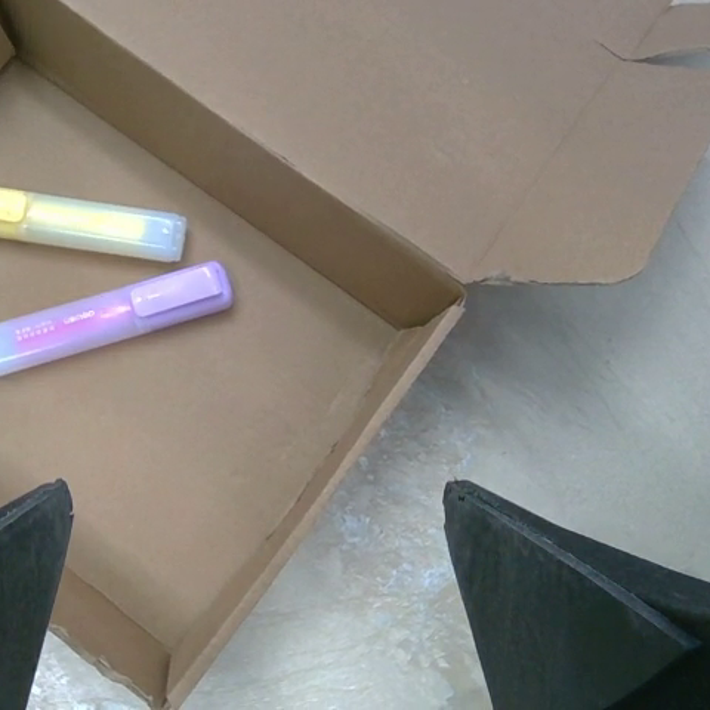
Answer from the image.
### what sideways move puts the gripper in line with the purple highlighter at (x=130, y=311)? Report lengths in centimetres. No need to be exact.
left: 6 cm

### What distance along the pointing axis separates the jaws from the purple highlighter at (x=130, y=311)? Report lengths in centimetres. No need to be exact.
13 cm

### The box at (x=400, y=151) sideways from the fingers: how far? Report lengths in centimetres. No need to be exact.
right: 6 cm

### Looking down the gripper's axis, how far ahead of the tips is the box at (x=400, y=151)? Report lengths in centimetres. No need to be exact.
17 cm

